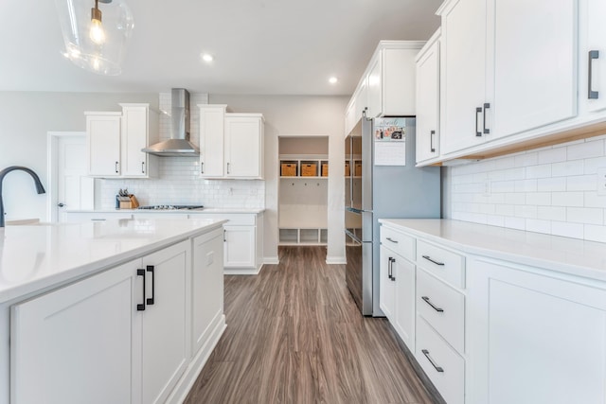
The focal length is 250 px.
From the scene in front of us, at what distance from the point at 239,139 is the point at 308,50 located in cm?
158

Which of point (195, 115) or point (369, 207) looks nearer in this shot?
point (369, 207)

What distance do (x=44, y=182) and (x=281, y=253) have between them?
412 centimetres

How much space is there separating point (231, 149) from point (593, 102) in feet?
12.0

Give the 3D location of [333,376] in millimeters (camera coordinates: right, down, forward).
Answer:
(189, 1070, 1548)

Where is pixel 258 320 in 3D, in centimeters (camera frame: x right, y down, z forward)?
(-40, 105, 224)

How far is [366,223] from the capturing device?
2270 mm

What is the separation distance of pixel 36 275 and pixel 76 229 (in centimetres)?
101

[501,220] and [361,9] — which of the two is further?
[361,9]

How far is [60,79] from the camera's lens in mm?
3748

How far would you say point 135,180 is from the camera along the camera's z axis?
417 cm

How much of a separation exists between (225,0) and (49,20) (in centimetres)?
188

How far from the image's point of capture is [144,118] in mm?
3799

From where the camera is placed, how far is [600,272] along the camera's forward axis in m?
0.68

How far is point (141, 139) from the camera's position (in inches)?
150

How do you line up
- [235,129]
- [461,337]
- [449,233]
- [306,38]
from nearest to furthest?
[461,337], [449,233], [306,38], [235,129]

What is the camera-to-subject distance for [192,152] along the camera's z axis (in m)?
3.80

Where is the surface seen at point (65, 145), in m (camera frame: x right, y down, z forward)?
(-4.01, -0.96, 4.25)

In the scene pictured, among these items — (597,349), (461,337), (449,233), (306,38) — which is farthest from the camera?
(306,38)

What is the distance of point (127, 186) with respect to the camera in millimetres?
4180

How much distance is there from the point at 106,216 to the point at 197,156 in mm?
1524

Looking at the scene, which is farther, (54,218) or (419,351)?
(54,218)

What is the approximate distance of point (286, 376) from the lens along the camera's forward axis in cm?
155
